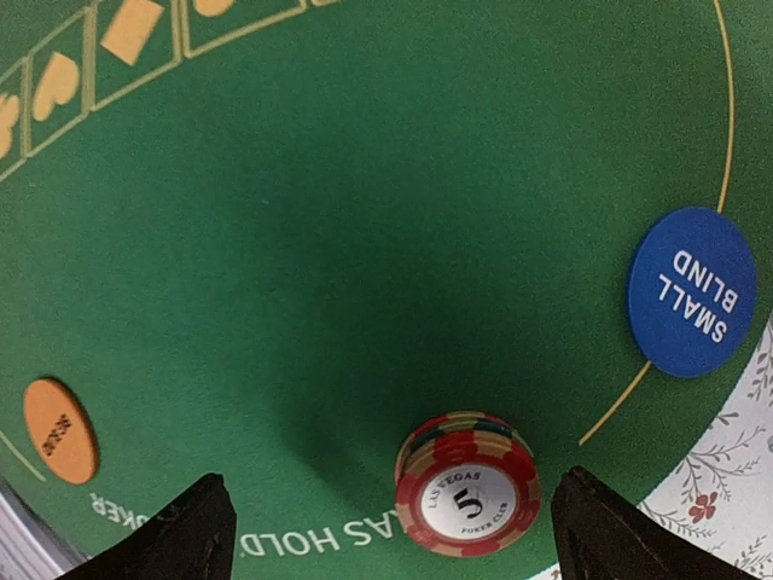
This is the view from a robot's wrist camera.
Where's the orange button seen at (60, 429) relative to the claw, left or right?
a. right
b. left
b
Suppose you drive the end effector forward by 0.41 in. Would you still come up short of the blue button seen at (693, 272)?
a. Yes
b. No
a
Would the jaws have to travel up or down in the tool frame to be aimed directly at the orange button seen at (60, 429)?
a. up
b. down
b
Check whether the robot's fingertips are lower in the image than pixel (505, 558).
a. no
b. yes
a
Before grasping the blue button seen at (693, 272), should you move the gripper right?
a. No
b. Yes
b
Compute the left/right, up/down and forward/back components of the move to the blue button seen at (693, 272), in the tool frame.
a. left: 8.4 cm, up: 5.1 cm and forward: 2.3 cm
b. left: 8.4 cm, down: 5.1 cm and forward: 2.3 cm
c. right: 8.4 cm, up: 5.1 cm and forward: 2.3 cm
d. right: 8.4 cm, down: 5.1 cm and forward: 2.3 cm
c
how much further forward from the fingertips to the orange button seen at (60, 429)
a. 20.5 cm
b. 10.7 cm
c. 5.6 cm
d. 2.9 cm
d
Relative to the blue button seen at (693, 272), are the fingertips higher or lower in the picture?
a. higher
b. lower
b
